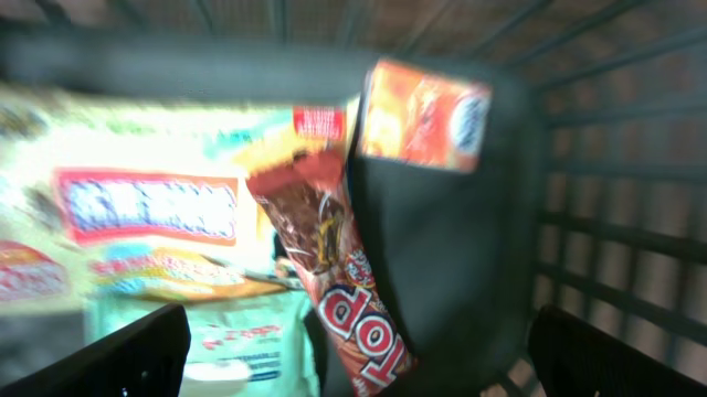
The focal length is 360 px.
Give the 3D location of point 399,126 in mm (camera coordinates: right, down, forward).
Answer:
(28, -47, 232)

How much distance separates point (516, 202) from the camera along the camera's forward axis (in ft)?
0.830

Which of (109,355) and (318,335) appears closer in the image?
(109,355)

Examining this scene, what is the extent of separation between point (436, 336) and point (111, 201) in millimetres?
226

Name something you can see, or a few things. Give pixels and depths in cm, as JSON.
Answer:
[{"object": "brown wrapper", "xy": [330, 275], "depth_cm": 20.4}, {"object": "overlapping orange packet", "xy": [425, 110], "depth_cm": 23.4}]

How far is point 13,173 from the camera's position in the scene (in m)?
0.185

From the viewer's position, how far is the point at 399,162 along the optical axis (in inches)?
9.43

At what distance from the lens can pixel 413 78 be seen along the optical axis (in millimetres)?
230

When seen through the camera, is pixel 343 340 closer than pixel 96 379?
No

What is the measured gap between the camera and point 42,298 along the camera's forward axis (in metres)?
0.195

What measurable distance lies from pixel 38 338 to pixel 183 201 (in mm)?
111

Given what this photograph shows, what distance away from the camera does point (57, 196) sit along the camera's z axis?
189 millimetres

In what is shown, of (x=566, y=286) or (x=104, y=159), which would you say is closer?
(x=104, y=159)

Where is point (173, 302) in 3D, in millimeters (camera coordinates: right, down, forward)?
(-105, 60, 205)

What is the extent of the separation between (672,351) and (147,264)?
26.5 cm

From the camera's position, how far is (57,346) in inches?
7.85

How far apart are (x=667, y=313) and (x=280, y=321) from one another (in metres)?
0.195

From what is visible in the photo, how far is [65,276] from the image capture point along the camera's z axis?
19.5cm
